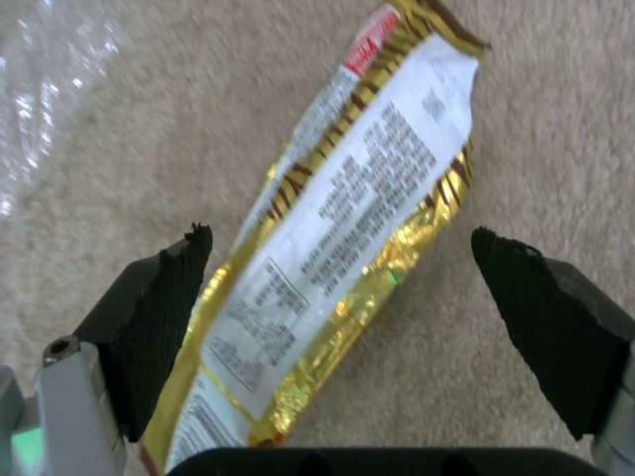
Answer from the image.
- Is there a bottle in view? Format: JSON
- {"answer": false}
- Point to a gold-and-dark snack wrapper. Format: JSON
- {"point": [337, 217]}
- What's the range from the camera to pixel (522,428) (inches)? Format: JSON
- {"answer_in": 5.4}
